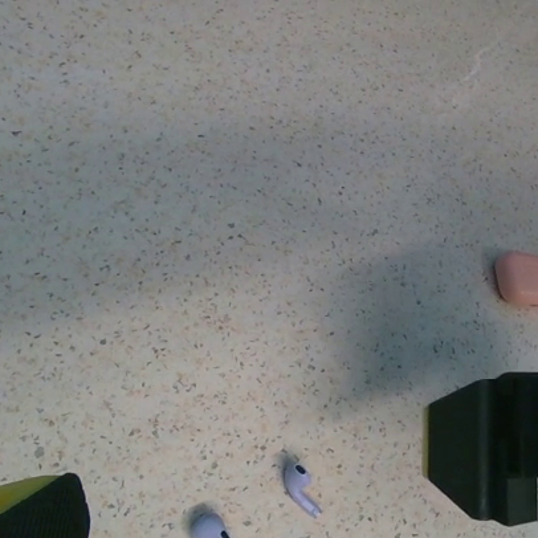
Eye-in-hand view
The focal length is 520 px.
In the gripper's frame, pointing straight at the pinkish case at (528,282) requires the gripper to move down.
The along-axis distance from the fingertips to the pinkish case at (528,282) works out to 307 mm.
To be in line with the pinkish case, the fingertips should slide 152 mm to the right.
